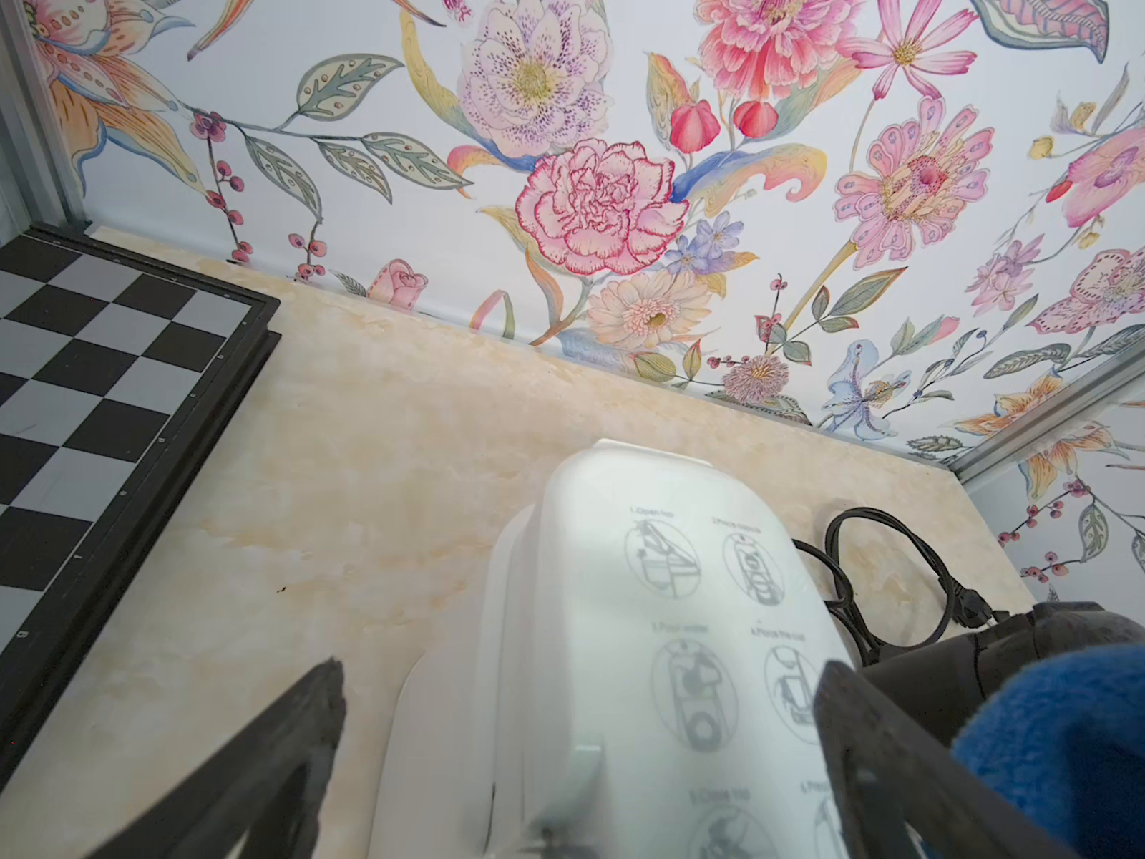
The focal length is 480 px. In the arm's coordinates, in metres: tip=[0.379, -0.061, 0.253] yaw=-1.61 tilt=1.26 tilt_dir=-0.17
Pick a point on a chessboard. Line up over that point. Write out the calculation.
Chessboard: pixel (85, 359)
Going straight down, the gripper lands at: (565, 704)
Error right in the image ≈ -0.247 m
Error up in the image ≈ 0.198 m
Image right, in the arm's axes = (cos(yaw), sin(yaw)) = (cos(-1.61), sin(-1.61)) = (-0.039, -0.999)
Image up, in the arm's axes = (-sin(yaw), cos(yaw)) = (0.999, -0.039)
Move = error right × image right + error up × image up = -0.247 × (-0.039, -0.999) + 0.198 × (0.999, -0.039) = (0.207, 0.239) m
New position = tip + move = (0.379, -0.061) + (0.207, 0.239) = (0.586, 0.178) m
Length of the move = √(0.207² + 0.239²) = 0.316 m
Lined up already (within 0.02 m)? 0.316 ≥ 0.02, so no
